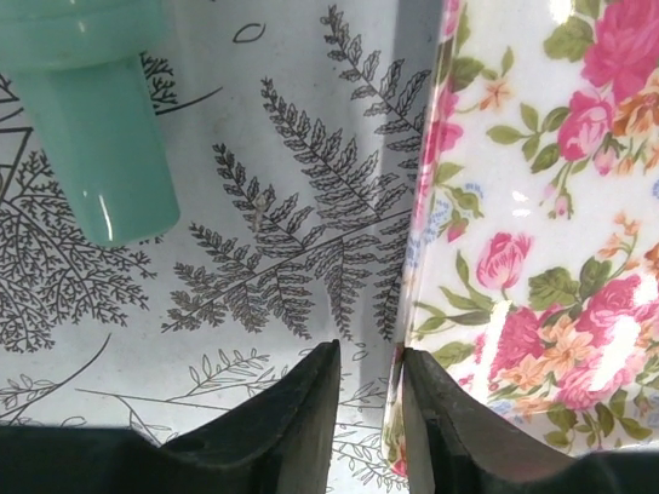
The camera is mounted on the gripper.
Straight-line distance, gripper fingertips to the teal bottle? 0.102 m
